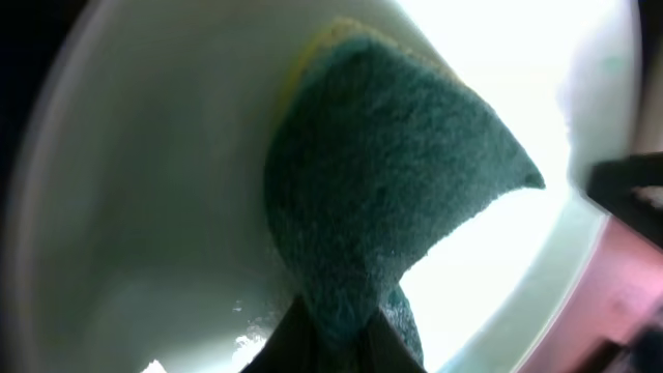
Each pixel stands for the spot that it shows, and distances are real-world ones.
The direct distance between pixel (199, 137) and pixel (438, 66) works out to 7.9 centimeters.
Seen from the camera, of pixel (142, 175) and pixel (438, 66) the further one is pixel (438, 66).
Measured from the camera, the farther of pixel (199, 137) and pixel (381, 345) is pixel (199, 137).
